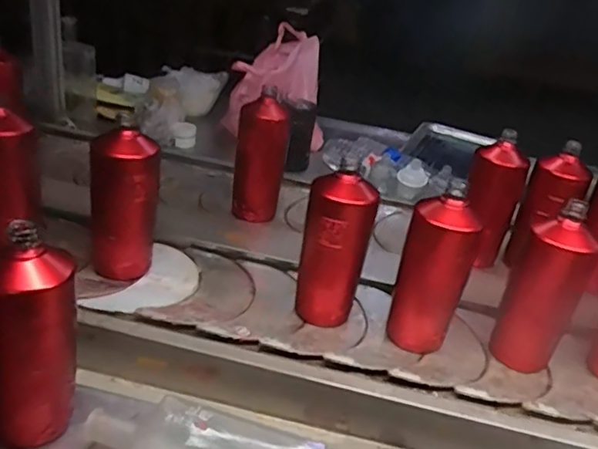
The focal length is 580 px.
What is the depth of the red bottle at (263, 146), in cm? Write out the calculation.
Edge pixels: (268, 86), (253, 222)
True size: about 22.0 cm
Size in the image = sqrt((268 - 253)^2 + (222 - 86)^2) = 137 px
Distance from the camera = focal length * true size / size in the image = 580 * 22.0 / 137 = 93.1 cm
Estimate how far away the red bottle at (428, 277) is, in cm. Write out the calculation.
Edge pixels: (458, 178), (413, 353)
True size: about 21.1 cm
Size in the image = sqrt((458 - 413)^2 + (353 - 178)^2) = 181 px
Distance from the camera = focal length * true size / size in the image = 580 * 21.1 / 181 = 67.6 cm
